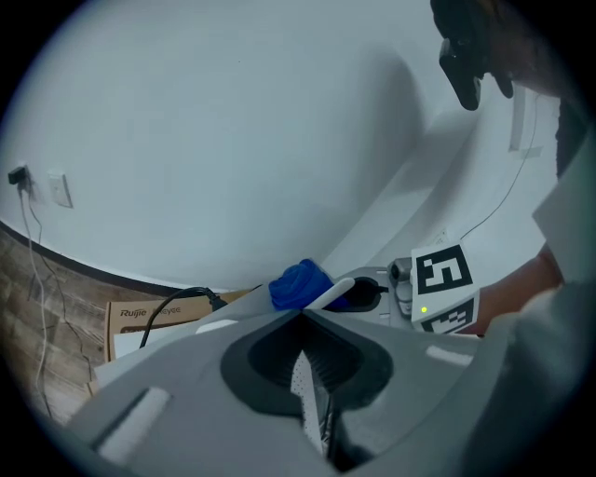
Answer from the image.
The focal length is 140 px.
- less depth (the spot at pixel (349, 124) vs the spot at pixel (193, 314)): the spot at pixel (349, 124)
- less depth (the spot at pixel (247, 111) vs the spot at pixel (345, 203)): the spot at pixel (247, 111)
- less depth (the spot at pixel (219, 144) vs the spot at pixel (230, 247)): the spot at pixel (219, 144)
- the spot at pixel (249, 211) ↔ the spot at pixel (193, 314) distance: 11 inches
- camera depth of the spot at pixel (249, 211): 12 inches
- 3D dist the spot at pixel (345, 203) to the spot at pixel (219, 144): 12 inches
